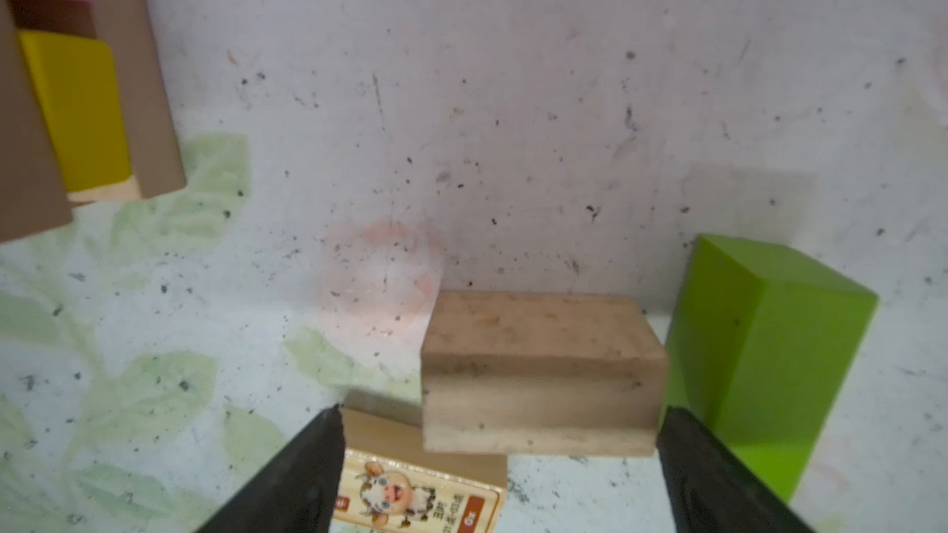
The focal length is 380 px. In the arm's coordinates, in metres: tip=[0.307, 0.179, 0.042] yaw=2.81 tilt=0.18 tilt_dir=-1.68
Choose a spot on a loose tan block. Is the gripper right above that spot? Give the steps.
Loose tan block: pixel (539, 358)
Going straight down, the gripper lands at: (498, 418)
Error right in the picture ≈ 0.010 m
Error up in the picture ≈ 0.016 m
Picture right, in the arm's axes = (cos(yaw), sin(yaw)) = (cos(2.81), sin(2.81)) = (-0.946, 0.326)
Picture up, in the arm's axes = (-sin(yaw), cos(yaw)) = (-0.326, -0.946)
Move = error right × picture right + error up × picture up = 0.010 × (-0.946, 0.326) + 0.016 × (-0.326, -0.946) = (-0.015, -0.012) m
Target = tip + move = (0.307, 0.179) + (-0.015, -0.012) = (0.292, 0.167) m
Length of the move = √((-0.015)² + (-0.012)²) = 0.019 m
Lined up (within 0.02 m)? 0.019 < 0.02, so yes
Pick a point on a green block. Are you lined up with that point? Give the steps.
Green block: pixel (764, 324)
Going straight down, the gripper lands at: (498, 418)
Error right in the picture ≈ 0.063 m
Error up in the picture ≈ 0.026 m
Picture right, in the arm's axes = (cos(yaw), sin(yaw)) = (cos(2.81), sin(2.81)) = (-0.946, 0.326)
Picture up, in the arm's axes = (-sin(yaw), cos(yaw)) = (-0.326, -0.946)
Move = error right × picture right + error up × picture up = 0.063 × (-0.946, 0.326) + 0.026 × (-0.326, -0.946) = (-0.068, -0.004) m
Target = tip + move = (0.307, 0.179) + (-0.068, -0.004) = (0.239, 0.175) m
Length of the move = √((-0.068)² + (-0.004)²) = 0.068 m
Lined up (within 0.02 m)? 0.068 ≥ 0.02, so no
